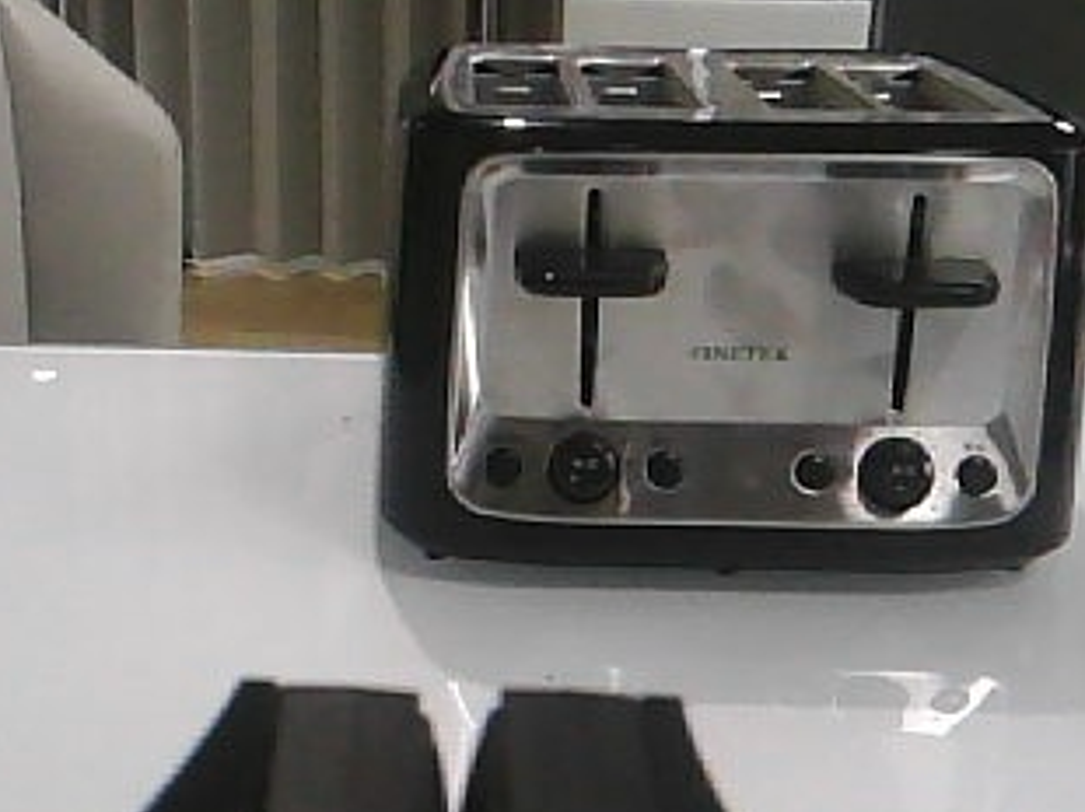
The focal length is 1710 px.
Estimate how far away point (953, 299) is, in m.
0.609
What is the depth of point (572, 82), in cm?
72.5
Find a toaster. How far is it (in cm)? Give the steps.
Position in the image: (733, 309)
Edges: (394, 295), (1083, 321)
Apparent span = sqrt((1083 - 394)^2 + (321 - 295)^2) = 689 px
Actual span ≈ 24.9 cm
Depth = focal length * actual span / apparent span = 1710 * 24.9 / 689 = 61.8 cm
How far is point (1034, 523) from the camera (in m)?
0.640
